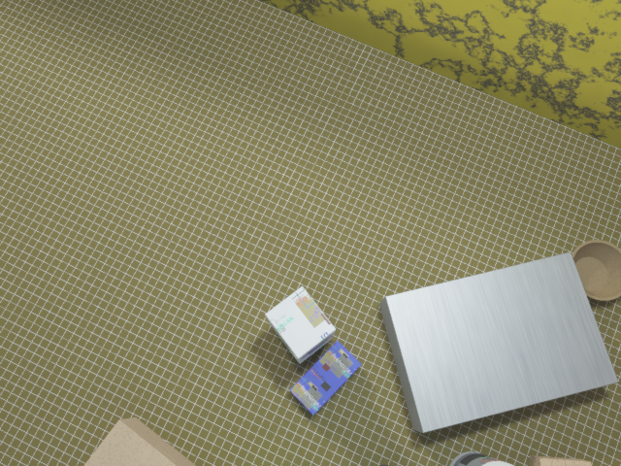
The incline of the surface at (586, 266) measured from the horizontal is 0 deg.
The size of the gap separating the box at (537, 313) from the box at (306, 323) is 7 centimeters.
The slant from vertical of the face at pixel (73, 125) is 90 deg.
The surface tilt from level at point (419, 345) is 0 deg.
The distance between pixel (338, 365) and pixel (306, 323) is 11 centimeters.
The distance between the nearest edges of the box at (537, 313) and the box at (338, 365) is 4 centimeters.
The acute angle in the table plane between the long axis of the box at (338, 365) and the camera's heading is 44 deg.
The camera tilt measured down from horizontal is 75 deg.
